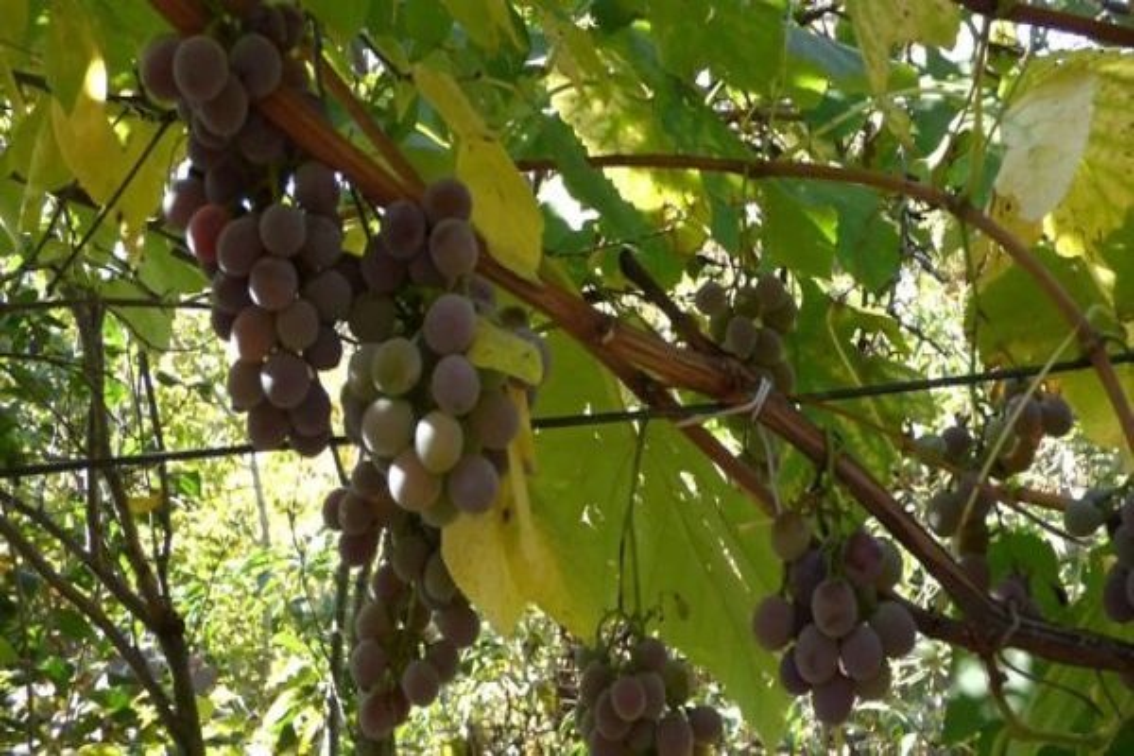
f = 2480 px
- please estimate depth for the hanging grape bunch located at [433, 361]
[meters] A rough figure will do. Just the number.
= 0.91
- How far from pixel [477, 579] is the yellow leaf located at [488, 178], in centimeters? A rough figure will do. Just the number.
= 17
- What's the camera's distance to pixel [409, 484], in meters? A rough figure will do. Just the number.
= 0.89
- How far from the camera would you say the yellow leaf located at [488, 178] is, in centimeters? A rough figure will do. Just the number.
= 100
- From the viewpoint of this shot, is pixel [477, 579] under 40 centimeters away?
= no
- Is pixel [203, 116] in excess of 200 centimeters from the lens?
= no
